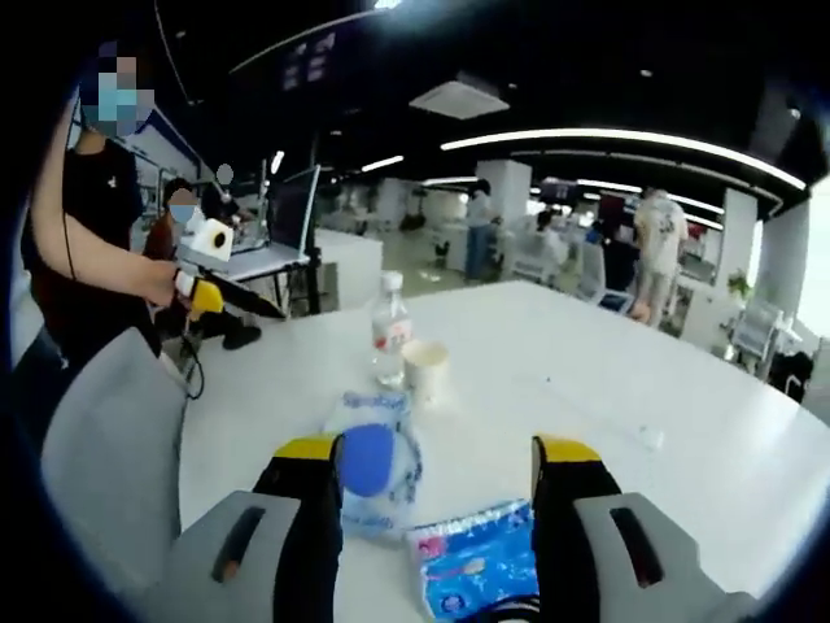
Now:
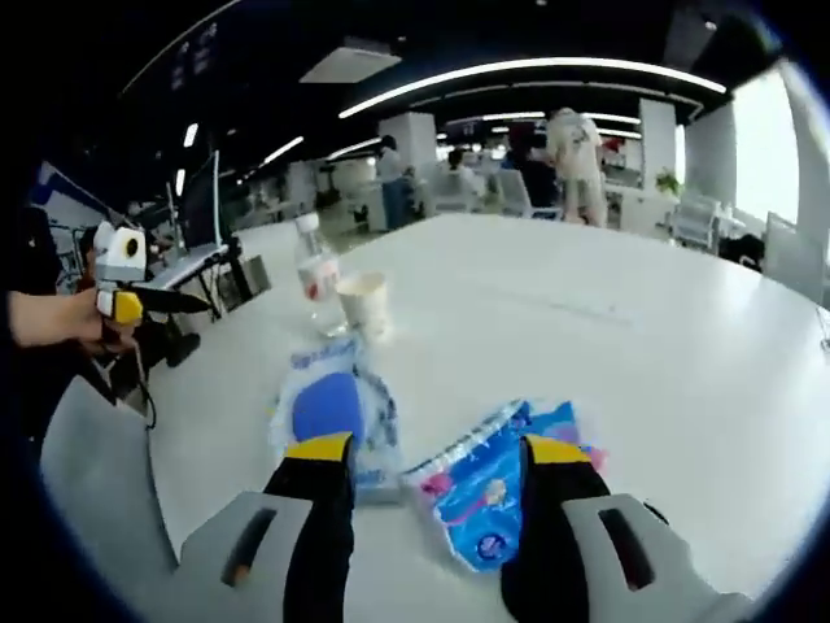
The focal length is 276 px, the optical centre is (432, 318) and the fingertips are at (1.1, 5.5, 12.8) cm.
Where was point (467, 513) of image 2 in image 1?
[446, 575]
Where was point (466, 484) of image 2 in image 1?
[455, 555]
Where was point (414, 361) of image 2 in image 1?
[453, 436]
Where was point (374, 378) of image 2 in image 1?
[412, 440]
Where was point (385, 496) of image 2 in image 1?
[389, 542]
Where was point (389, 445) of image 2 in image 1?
[406, 502]
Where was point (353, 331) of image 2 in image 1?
[406, 390]
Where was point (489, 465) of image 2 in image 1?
[481, 544]
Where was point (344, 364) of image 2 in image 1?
[390, 418]
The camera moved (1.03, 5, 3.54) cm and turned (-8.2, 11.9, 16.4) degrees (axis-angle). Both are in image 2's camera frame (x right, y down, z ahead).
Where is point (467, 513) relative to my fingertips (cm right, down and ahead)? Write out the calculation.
Same point in image 1: (446, 575)
Lens distortion: too large to triangulate
Estimated depth ≈ 14.0 cm
Right of the camera ≈ 2.2 cm
Down from the camera ≈ 12.3 cm
From the fingertips = (right, down, depth) − fingertips = (2.2, 12.3, 14.0) − (1.1, 5.5, 12.8) = (1.1, 6.8, 1.2) cm
Would the fingertips close on that exact spot? no
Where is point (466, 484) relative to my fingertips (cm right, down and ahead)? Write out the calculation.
Same point in image 1: (455, 555)
Lens distortion: too large to triangulate
Estimated depth ≈ 14.6 cm
Right of the camera ≈ 2.1 cm
Down from the camera ≈ 10.2 cm
From the fingertips = (right, down, depth) − fingertips = (2.1, 10.2, 14.6) − (1.1, 5.5, 12.8) = (1.0, 4.7, 1.8) cm
Would the fingertips close on that exact spot? no
